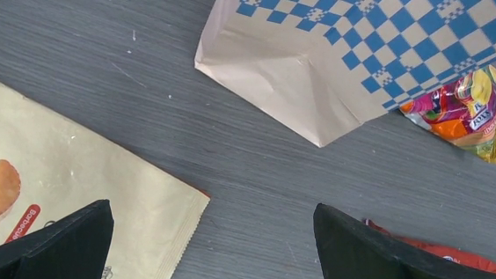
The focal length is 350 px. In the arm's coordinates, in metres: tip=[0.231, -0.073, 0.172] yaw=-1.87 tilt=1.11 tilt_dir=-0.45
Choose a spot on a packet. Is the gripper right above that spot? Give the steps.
Packet: pixel (18, 166)
Spot straight below the gripper: (164, 224)
Offset right in the picture ≈ -0.113 m
Offset up in the picture ≈ 0.040 m
Picture right, in the arm's axes = (cos(yaw), sin(yaw)) = (cos(-1.87), sin(-1.87)) = (-0.295, -0.956)
Picture up, in the arm's axes = (-sin(yaw), cos(yaw)) = (0.956, -0.295)
Move = offset right × picture right + offset up × picture up = -0.113 × (-0.295, -0.956) + 0.040 × (0.956, -0.295) = (0.072, 0.096) m
Target = tip + move = (0.231, -0.073) + (0.072, 0.096) = (0.303, 0.023) m
Length of the move = √(0.072² + 0.096²) = 0.120 m
Lined up (within 0.02 m)? 0.120 ≥ 0.02, so no
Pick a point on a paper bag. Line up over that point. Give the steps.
Paper bag: pixel (327, 41)
Spot straight below the gripper: (164, 224)
Offset right in the picture ≈ 0.099 m
Offset up in the picture ≈ 0.129 m
Picture right, in the arm's axes = (cos(yaw), sin(yaw)) = (cos(-1.87), sin(-1.87)) = (-0.295, -0.956)
Picture up, in the arm's axes = (-sin(yaw), cos(yaw)) = (0.956, -0.295)
Move = offset right × picture right + offset up × picture up = 0.099 × (-0.295, -0.956) + 0.129 × (0.956, -0.295) = (0.094, -0.133) m
Target = tip + move = (0.231, -0.073) + (0.094, -0.133) = (0.325, -0.206) m
Length of the move = √(0.094² + (-0.133)²) = 0.163 m
Lined up to begin with (within 0.02 m)? 0.163 ≥ 0.02, so no
